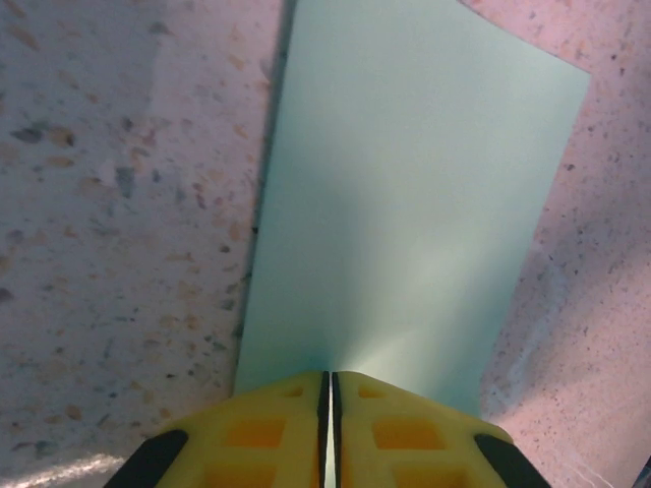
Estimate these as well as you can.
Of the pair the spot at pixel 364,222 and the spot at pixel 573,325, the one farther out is the spot at pixel 573,325.
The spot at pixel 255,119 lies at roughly 64 mm from the camera.
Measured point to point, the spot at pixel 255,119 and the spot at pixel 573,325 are 174 mm apart.
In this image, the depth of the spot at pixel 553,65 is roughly 100 mm.
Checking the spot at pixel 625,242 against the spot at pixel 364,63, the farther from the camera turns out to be the spot at pixel 625,242.
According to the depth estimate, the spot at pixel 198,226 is 65 mm from the camera.
